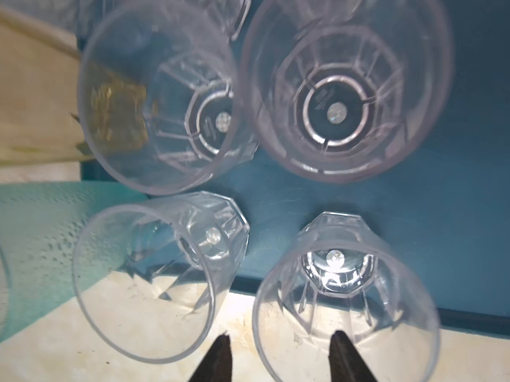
TCP approach offset of the dark teal tray at pixel (505, 175): 11 cm
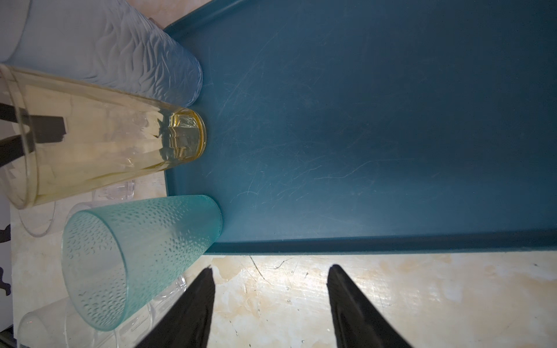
TCP approach offset of the dark teal tray at pixel (361, 121): 12 cm
